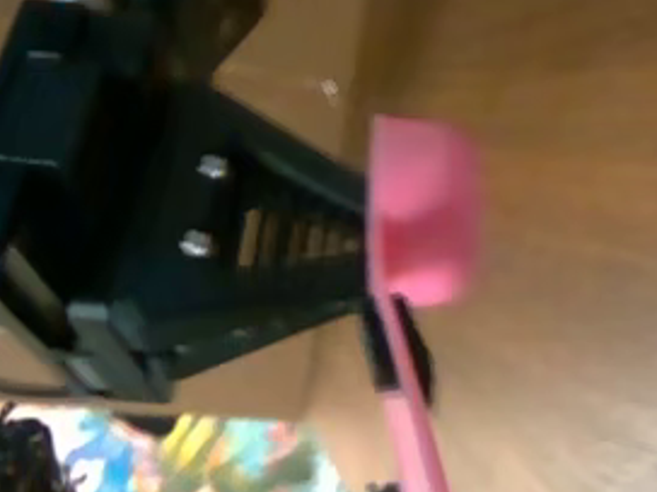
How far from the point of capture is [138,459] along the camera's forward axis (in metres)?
2.362

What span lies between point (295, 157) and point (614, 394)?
222mm

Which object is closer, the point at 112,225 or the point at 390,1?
the point at 112,225

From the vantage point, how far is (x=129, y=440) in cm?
235.1

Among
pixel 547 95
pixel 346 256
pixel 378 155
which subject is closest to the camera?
pixel 378 155

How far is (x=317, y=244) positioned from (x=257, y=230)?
15 millimetres

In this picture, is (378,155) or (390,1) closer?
(378,155)

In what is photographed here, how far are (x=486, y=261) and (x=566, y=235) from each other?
0.333 feet

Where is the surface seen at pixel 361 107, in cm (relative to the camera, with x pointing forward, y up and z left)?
(86.5, 15.4, -3.8)

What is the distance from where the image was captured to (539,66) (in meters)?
0.454

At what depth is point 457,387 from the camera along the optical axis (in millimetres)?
524

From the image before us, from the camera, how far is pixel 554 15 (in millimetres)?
443

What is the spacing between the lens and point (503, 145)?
49.4cm

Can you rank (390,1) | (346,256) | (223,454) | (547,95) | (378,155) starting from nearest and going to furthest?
(378,155)
(346,256)
(547,95)
(390,1)
(223,454)

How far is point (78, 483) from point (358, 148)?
5.959 feet

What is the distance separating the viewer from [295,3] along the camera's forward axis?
90.1 centimetres

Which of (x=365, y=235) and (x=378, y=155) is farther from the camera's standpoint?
(x=365, y=235)

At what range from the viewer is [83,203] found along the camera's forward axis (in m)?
0.171

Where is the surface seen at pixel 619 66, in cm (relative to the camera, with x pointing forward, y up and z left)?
(36.7, 8.9, -14.4)

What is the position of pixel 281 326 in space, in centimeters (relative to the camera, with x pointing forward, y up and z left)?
(19.8, -1.9, 1.1)

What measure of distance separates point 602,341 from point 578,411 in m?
0.040

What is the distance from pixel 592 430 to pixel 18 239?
0.942 ft

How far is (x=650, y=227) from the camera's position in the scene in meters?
0.331
